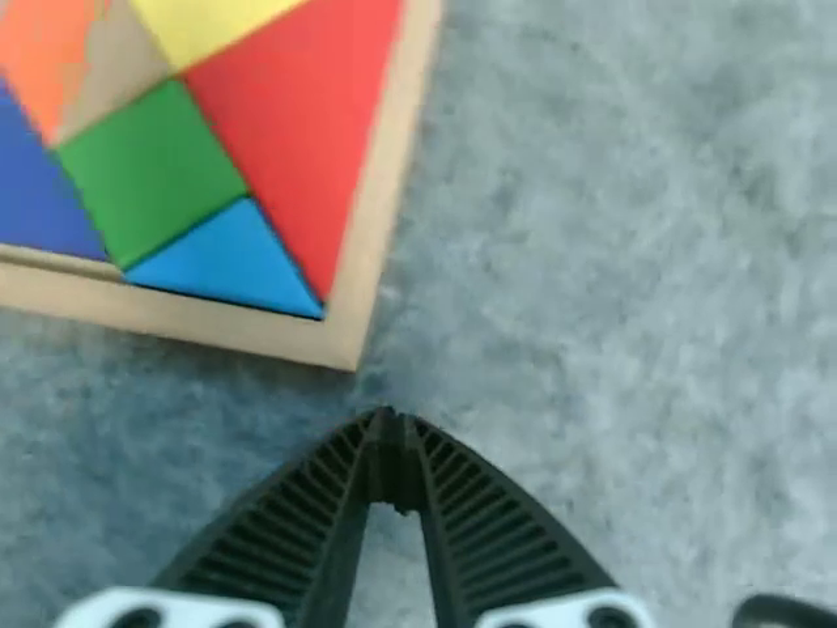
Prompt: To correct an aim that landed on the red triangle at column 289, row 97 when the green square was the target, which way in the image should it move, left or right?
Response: Left.

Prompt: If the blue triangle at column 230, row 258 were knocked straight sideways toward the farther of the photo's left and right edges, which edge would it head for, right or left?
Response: Right.

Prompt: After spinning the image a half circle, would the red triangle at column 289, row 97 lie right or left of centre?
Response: Right.

